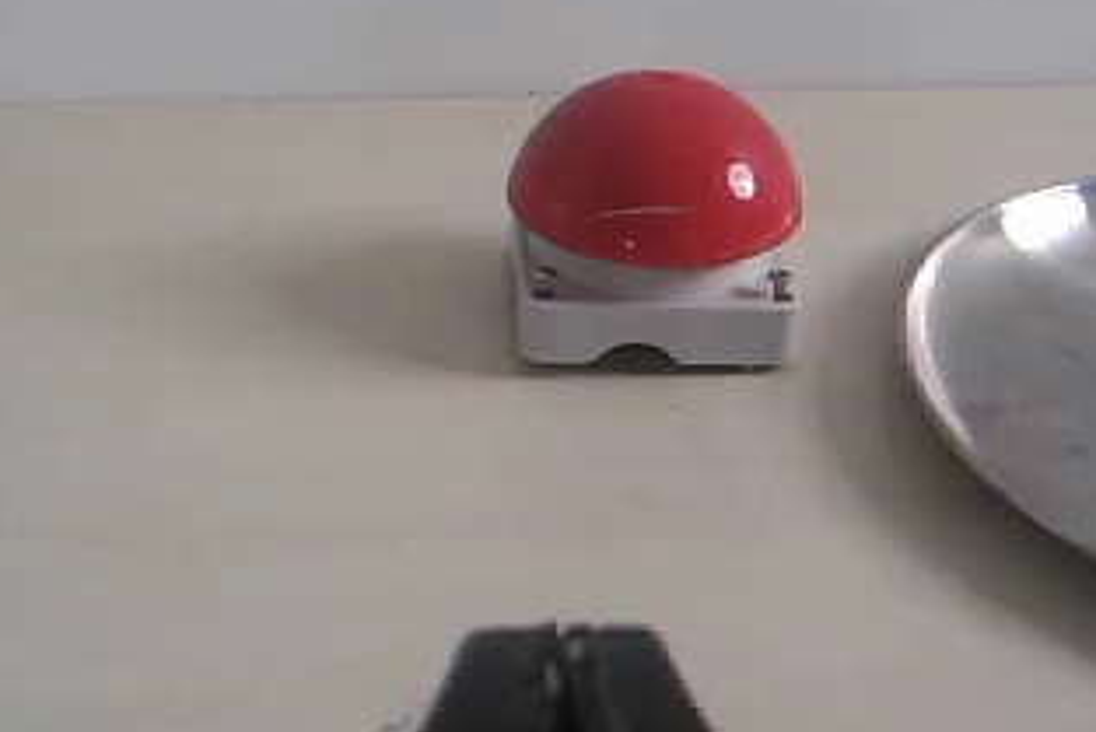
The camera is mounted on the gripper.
Prompt: Would the red button make it through a 0.06m-wide passage?
A. No
B. Yes
Response: A. No

Prompt: Can you tell how far the red button is from the camera?
A. 0.803m
B. 0.519m
Response: B. 0.519m

